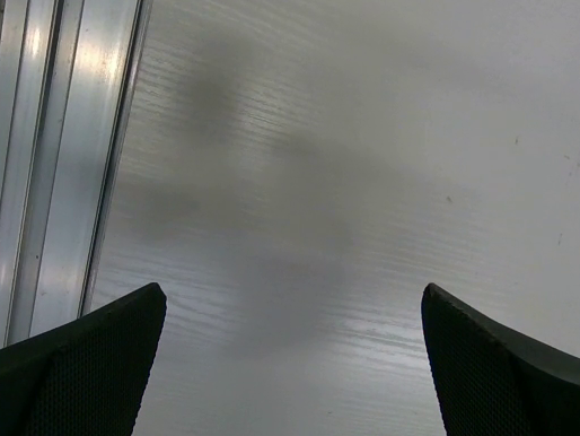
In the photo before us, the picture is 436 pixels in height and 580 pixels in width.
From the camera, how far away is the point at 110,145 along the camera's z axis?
0.18 metres

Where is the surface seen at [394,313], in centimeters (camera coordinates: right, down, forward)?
(5.4, 4.9, 22.4)

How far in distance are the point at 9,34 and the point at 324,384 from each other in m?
0.20

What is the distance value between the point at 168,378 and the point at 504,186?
0.624 ft

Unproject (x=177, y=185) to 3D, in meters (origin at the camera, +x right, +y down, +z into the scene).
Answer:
(-0.047, -0.013, 0.191)

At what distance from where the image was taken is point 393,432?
244 mm

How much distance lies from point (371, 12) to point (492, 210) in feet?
0.36

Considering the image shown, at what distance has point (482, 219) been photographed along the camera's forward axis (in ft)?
0.72

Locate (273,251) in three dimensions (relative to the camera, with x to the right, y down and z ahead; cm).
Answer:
(-0.7, 1.6, 20.5)

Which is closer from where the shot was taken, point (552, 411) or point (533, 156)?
point (552, 411)

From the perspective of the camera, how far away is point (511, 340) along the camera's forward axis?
0.09 m

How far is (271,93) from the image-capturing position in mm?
188

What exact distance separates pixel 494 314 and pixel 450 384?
0.14 m

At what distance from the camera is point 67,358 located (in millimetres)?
92

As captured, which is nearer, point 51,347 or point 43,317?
point 51,347

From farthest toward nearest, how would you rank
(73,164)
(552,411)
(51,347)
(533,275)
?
(533,275)
(73,164)
(51,347)
(552,411)

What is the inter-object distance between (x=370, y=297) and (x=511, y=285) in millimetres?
81

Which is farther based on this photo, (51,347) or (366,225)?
(366,225)

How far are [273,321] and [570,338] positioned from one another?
17.8 centimetres

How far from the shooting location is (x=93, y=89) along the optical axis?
0.585ft

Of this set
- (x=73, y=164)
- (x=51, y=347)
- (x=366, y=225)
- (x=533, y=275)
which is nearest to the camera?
(x=51, y=347)

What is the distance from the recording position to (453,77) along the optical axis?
0.20 meters

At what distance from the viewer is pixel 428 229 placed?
0.708 ft
